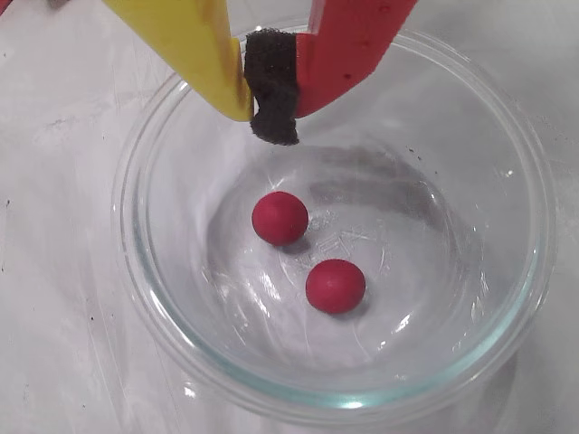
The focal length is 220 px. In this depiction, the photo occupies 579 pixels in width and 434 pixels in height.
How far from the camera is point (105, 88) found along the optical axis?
0.170 metres

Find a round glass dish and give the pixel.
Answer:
[135, 225]
